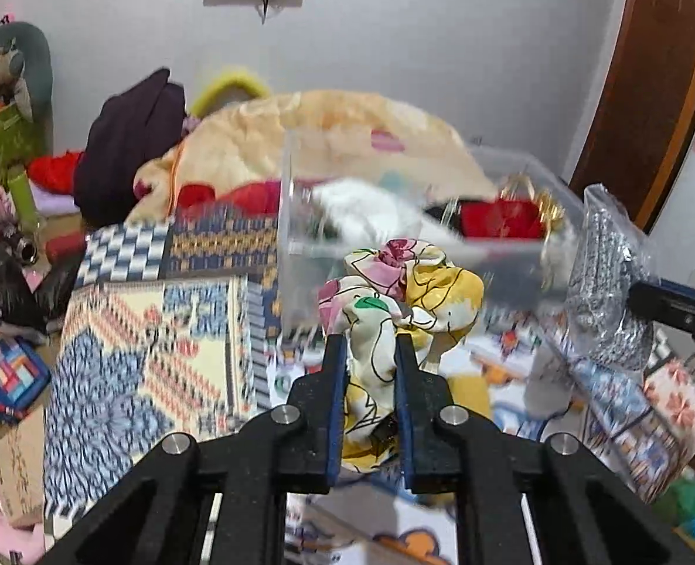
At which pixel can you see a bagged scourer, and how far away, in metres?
(606,287), 0.152 metres

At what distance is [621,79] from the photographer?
144.6cm

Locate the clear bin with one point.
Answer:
(410, 218)

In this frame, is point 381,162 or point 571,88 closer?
point 381,162

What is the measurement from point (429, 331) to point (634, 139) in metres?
2.269

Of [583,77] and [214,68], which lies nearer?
[214,68]

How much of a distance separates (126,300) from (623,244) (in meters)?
0.326

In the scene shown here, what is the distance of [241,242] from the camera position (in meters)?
0.297

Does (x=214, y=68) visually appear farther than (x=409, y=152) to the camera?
Yes

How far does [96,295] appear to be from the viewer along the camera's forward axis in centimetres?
23.3

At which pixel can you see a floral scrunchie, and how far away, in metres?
(401,290), 0.139 metres

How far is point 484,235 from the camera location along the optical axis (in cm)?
27.3

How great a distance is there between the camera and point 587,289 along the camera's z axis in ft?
0.517

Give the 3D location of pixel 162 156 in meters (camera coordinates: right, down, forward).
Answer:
(-0.409, -0.264, 0.676)

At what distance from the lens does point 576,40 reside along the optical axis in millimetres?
1438

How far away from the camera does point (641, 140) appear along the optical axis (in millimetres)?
1428

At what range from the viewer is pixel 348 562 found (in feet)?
0.442

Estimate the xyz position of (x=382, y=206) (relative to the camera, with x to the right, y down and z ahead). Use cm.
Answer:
(2.3, -5.0, 23.1)

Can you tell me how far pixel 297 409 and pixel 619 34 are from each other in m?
2.599

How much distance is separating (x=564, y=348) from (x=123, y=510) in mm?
286

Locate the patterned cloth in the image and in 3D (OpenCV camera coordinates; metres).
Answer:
[149, 357], at (-0.129, 0.051, 0.206)
